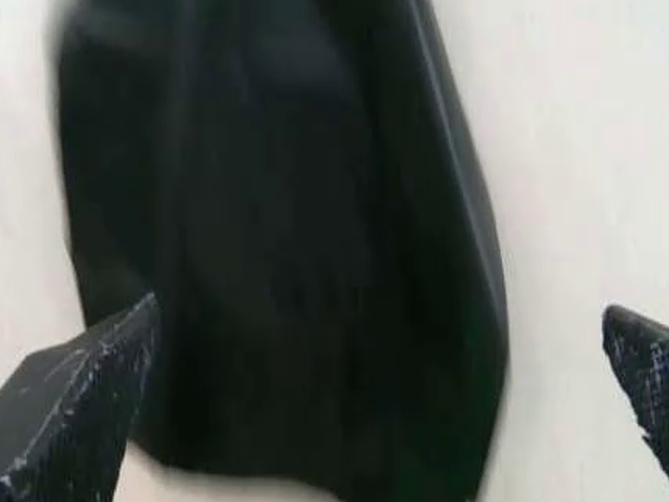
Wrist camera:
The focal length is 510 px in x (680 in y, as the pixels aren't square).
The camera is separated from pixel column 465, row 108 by 28.5 centimetres.
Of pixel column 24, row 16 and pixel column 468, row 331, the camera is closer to pixel column 468, row 331.
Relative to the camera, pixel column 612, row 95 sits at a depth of 26.4 centimetres.
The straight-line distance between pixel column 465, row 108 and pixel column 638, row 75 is 8.3 centimetres.
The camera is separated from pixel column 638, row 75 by 25.8 centimetres.
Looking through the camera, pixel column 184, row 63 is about 27.8 centimetres away.
